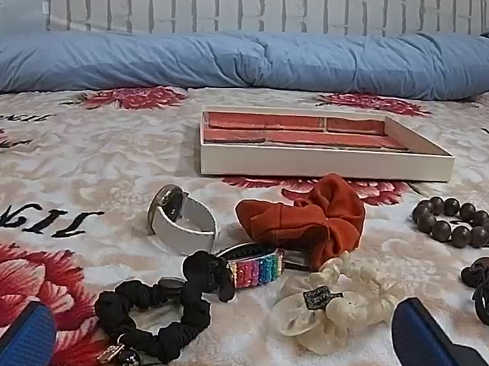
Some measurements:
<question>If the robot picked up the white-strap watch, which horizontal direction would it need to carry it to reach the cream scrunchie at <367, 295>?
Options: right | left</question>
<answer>right</answer>
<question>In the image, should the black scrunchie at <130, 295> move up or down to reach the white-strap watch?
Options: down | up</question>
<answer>up</answer>
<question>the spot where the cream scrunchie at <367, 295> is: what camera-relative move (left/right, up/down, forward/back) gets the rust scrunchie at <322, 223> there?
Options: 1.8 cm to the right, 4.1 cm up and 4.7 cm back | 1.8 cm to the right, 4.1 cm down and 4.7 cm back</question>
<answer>1.8 cm to the right, 4.1 cm down and 4.7 cm back</answer>
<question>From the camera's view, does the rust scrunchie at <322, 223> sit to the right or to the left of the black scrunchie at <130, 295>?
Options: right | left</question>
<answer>right</answer>
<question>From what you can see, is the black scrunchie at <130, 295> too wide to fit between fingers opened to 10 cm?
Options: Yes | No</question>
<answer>No</answer>
